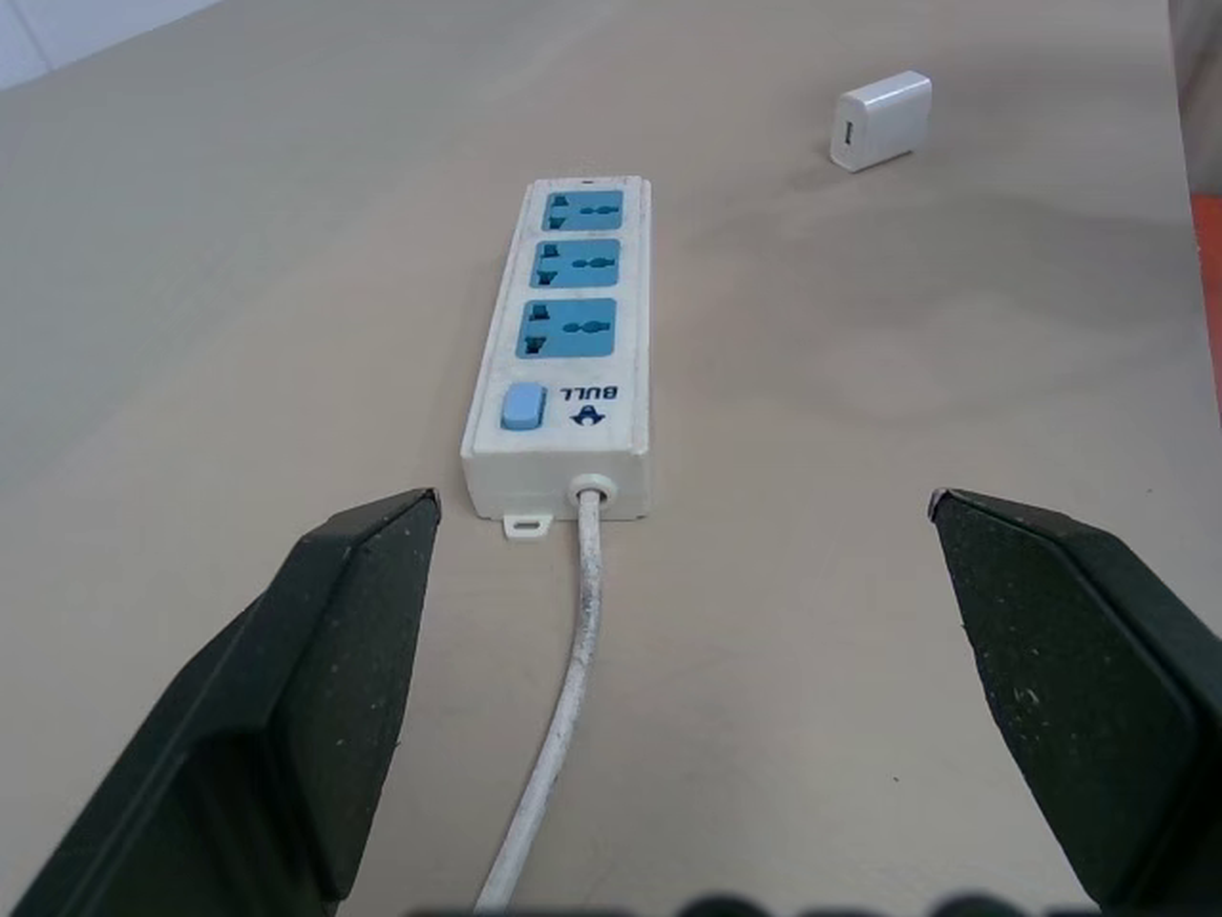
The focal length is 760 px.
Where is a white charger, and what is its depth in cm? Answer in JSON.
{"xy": [881, 125], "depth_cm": 35.6}
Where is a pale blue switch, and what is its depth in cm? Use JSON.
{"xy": [524, 402], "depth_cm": 22.4}
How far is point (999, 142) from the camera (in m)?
0.390
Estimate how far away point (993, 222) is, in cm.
34.1
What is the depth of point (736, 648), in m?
0.206
